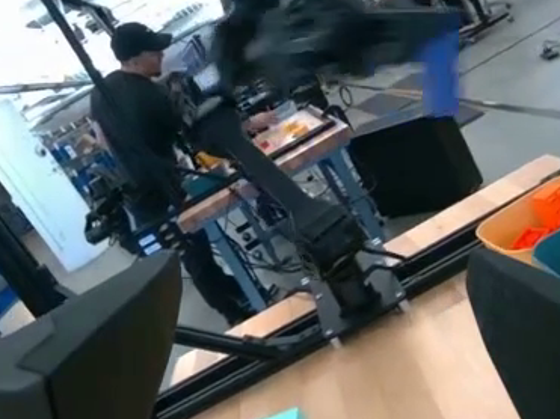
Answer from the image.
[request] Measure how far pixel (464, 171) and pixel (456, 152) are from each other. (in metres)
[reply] 0.11 m
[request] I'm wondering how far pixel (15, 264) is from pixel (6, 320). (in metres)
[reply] 3.93 m
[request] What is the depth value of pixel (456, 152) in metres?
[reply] 2.53 m
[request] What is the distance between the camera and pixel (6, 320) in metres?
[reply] 3.98 m
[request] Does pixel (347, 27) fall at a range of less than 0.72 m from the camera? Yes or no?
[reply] yes
